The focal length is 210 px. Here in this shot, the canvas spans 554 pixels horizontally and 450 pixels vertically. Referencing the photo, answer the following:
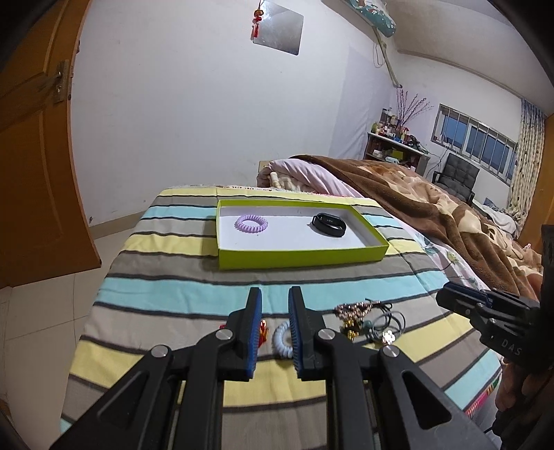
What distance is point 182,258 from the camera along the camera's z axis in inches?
11.07

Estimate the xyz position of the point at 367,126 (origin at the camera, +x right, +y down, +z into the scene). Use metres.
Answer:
(1.103, -1.321, 2.086)

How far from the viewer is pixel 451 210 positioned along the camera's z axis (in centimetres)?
70.7

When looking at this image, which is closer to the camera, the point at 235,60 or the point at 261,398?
the point at 261,398

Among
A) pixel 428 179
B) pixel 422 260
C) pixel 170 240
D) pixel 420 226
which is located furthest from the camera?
pixel 428 179

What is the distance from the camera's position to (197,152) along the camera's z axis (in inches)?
47.61

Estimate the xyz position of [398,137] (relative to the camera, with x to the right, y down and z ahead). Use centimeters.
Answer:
(156.1, -125.5, 211.7)

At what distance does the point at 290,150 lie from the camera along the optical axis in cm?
163.9

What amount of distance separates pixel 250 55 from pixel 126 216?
4.230ft

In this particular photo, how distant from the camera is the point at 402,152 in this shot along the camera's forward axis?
2.08 m

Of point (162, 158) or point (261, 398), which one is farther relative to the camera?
point (162, 158)

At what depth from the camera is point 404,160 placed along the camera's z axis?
2.10 meters

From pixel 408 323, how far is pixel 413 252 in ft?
0.65

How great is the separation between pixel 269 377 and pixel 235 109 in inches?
55.83

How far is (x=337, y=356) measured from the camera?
2.43 inches

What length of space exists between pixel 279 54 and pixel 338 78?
0.70 m

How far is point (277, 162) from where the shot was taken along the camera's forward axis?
0.82 m

